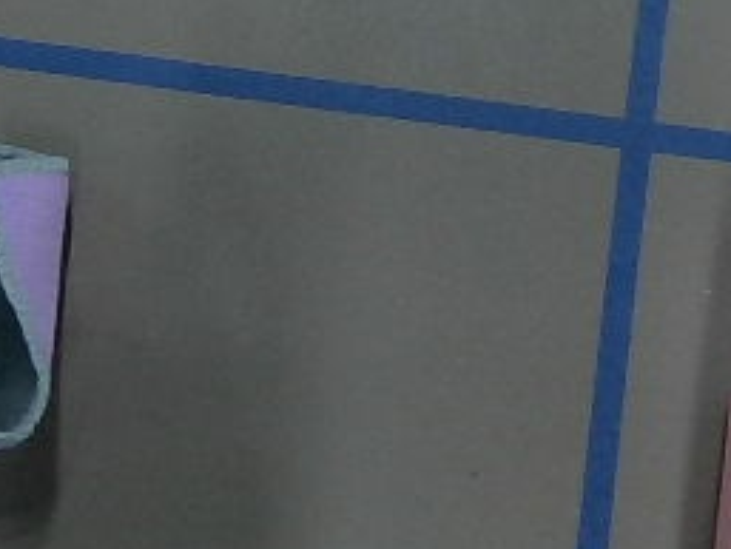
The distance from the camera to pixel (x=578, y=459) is 0.426 m.
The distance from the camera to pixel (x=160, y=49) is 0.444 m.
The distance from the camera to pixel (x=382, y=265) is 0.435 m.
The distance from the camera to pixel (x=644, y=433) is 0.427 m.
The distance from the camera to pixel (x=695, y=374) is 0.429 m.
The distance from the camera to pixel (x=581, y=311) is 0.432 m.
